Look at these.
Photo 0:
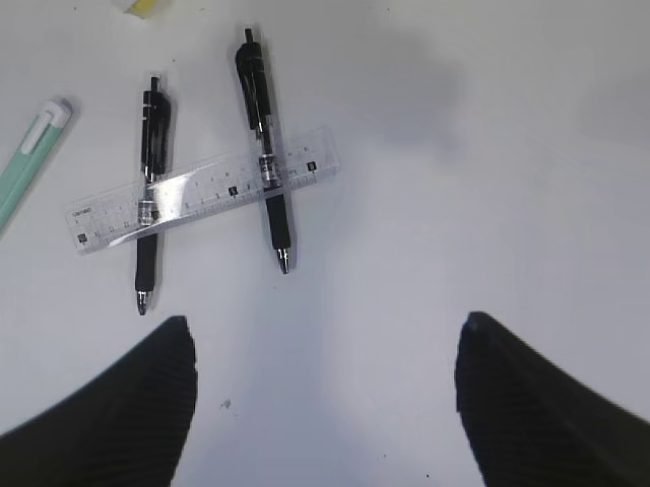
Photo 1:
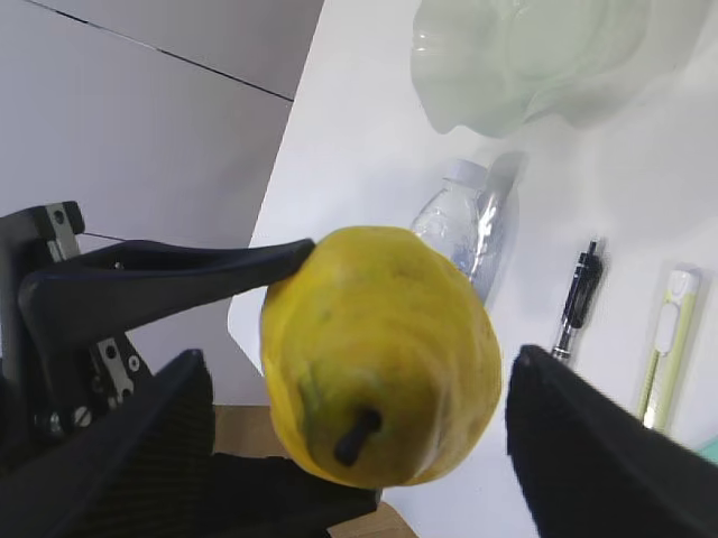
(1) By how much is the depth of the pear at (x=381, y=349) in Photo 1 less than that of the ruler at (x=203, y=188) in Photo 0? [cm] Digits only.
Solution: 19
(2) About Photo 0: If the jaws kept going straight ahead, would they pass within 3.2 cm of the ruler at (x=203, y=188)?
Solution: nope
